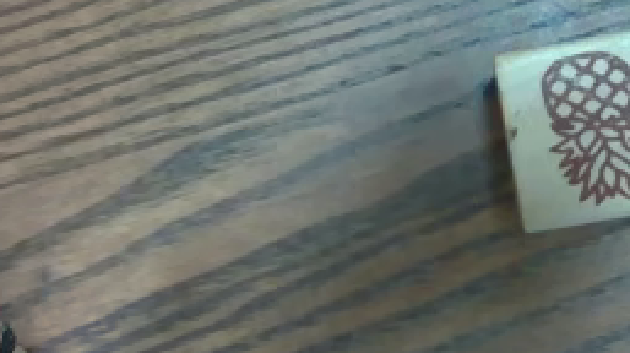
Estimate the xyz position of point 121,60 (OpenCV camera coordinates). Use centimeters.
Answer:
(-4.0, -2.5, 17.4)

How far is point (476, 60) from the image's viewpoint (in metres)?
0.16

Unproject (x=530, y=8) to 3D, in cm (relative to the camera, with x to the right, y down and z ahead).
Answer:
(4.4, -3.4, 15.4)

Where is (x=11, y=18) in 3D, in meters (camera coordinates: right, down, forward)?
(-0.065, -0.035, 0.180)

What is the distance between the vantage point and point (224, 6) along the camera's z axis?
169mm

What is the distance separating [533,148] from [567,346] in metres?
0.05

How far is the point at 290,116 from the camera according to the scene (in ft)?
0.55

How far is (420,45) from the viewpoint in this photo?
0.16 meters

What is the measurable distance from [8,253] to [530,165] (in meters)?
0.11

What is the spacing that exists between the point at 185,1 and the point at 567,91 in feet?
0.28

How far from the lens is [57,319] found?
0.18m

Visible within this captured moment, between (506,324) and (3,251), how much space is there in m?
0.11

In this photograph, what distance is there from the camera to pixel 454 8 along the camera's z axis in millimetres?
158

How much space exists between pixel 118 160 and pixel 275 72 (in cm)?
3.8

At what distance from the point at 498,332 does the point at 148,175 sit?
7.9 cm

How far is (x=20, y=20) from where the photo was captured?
0.589ft

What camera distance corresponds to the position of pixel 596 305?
152 millimetres

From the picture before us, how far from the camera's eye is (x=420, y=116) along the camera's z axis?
16.0 cm
